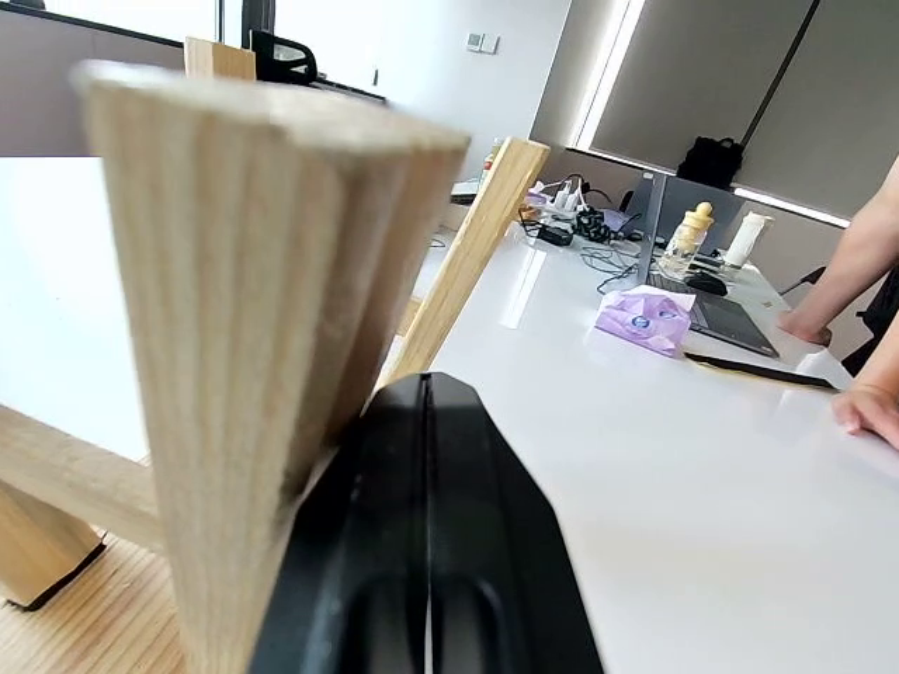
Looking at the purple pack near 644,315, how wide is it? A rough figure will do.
approximately 0.09 m

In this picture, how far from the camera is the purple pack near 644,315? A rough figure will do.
approximately 0.65 m

